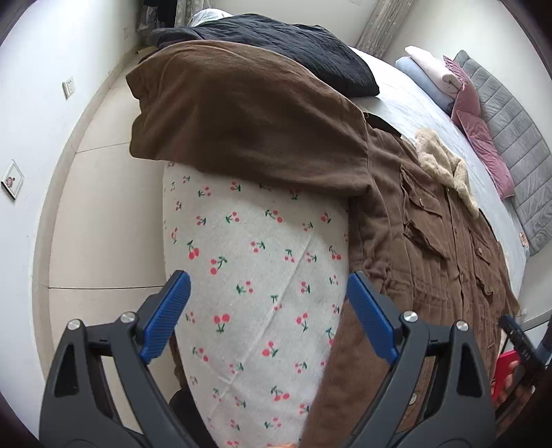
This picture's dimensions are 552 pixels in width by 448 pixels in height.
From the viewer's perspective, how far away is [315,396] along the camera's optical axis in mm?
131

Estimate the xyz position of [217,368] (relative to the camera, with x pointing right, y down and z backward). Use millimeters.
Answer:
(-39, 114, -129)

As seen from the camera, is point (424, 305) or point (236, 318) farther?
point (424, 305)

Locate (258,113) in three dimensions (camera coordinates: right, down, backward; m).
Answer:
(-0.011, -0.116, -0.214)

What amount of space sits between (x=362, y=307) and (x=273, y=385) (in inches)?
4.03

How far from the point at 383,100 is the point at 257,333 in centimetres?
76.8

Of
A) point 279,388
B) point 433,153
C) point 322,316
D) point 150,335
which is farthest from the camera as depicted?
point 433,153

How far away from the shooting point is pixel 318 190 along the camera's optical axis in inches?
8.77

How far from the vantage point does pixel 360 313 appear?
0.297ft

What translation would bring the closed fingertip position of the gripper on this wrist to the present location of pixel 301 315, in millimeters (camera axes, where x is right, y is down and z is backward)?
(28, 48, -35)

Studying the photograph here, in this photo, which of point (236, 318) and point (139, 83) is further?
point (139, 83)

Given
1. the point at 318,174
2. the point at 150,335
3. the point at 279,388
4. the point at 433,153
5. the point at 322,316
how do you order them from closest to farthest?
1. the point at 150,335
2. the point at 279,388
3. the point at 322,316
4. the point at 318,174
5. the point at 433,153

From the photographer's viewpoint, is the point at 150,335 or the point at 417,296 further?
the point at 417,296

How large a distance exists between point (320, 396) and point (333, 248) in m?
0.147

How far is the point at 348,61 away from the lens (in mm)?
460

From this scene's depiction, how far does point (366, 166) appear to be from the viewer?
0.279 meters

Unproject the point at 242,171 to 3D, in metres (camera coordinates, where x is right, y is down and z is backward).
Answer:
(-0.026, -0.047, -0.205)

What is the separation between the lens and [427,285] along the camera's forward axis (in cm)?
22.3

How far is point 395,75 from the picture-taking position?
0.881 m

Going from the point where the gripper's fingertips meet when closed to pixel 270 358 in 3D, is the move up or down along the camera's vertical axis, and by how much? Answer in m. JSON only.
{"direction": "down", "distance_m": 0.071}

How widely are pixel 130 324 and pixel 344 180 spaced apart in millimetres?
244

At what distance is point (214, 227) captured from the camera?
0.564 ft

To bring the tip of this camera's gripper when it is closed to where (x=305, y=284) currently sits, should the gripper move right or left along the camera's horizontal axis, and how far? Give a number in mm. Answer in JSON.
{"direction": "right", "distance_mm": 33}

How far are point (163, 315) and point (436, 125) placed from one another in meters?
1.109

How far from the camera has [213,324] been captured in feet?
0.460

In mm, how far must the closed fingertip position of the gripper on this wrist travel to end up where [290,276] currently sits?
49

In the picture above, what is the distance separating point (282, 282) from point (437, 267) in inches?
10.37
